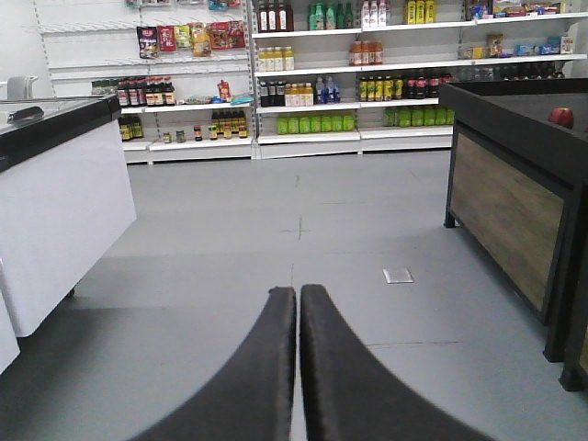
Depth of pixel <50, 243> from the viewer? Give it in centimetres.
approx. 127.4cm

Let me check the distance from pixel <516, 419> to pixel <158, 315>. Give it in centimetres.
approx. 127.6cm

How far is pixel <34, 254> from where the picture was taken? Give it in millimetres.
approx. 1206mm

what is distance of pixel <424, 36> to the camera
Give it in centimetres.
approx. 401.6cm

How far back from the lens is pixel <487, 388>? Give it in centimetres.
approx. 138.5cm

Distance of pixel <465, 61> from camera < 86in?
no

